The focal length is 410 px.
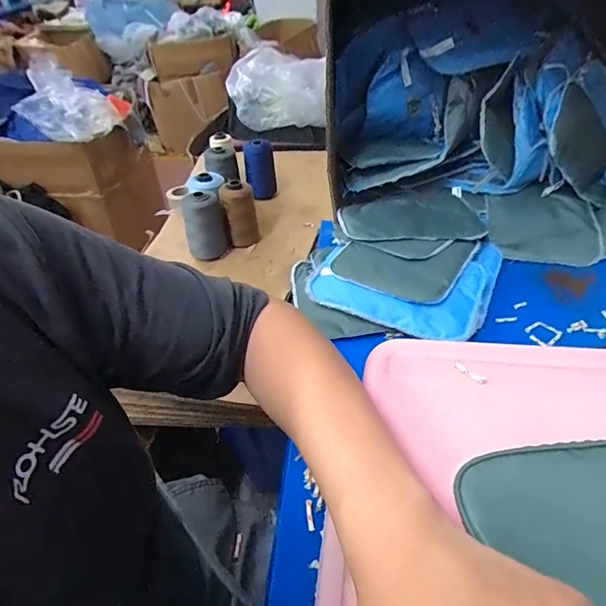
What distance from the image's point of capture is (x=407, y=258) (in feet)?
1.975

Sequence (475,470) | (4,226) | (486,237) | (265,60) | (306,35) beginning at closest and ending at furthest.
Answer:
(4,226) < (475,470) < (486,237) < (265,60) < (306,35)

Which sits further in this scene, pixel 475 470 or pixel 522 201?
pixel 522 201

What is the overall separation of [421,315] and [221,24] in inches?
83.03

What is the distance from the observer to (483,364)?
0.348 metres

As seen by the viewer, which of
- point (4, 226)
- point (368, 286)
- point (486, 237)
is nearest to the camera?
point (4, 226)

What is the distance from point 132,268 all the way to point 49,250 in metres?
0.062

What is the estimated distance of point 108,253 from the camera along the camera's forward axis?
0.274m

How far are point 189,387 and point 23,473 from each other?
4.96 inches

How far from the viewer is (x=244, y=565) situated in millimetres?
455

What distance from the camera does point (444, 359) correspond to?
1.169 ft

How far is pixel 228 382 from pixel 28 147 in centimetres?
143.5

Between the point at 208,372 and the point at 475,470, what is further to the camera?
the point at 208,372

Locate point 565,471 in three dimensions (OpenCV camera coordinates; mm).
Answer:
(171, 110, 267)

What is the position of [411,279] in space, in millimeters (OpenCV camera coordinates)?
(154, -34, 580)

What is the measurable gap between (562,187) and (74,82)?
5.657ft

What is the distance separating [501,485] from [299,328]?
0.176 metres

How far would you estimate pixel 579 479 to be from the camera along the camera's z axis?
262 mm

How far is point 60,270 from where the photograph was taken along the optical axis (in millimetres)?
228

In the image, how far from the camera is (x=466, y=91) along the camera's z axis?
70.6 centimetres

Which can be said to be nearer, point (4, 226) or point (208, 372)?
point (4, 226)

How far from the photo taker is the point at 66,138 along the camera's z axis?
131.1 centimetres

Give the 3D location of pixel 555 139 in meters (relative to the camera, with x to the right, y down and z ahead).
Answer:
(0.406, -0.262, 0.659)
